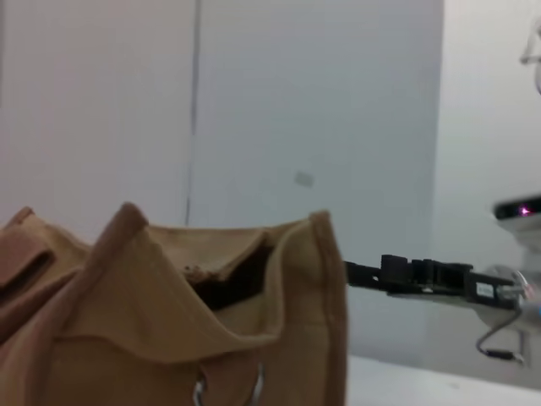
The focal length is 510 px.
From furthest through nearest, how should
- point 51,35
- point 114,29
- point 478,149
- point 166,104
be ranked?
1. point 478,149
2. point 166,104
3. point 114,29
4. point 51,35

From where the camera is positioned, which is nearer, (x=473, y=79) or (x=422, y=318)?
(x=422, y=318)

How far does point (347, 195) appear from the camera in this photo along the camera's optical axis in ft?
2.774

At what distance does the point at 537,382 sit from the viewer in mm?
958

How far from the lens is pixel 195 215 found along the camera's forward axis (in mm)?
904

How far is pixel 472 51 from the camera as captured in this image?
1151mm

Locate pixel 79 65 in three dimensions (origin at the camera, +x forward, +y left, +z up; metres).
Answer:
(0.622, 0.221, 0.168)

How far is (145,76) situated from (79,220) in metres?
0.250

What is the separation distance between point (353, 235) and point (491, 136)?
1.658 feet

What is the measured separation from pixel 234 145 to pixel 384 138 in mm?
251

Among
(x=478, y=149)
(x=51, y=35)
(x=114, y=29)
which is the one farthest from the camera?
(x=478, y=149)

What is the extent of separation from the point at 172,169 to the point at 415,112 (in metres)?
0.405

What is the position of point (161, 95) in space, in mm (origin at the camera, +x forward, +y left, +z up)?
(818, 163, 175)

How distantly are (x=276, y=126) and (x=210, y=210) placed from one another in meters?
0.184

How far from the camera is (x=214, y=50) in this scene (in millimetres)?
896

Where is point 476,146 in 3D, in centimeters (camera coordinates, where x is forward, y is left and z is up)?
(114.9, -46.8, 13.0)

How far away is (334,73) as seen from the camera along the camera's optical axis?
85.0 centimetres

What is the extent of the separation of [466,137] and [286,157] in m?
0.504

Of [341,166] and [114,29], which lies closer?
[114,29]

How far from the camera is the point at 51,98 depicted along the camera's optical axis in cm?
58.1

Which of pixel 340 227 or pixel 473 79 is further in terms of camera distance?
pixel 473 79

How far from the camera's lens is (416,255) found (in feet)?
2.686

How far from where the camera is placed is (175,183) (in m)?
0.882
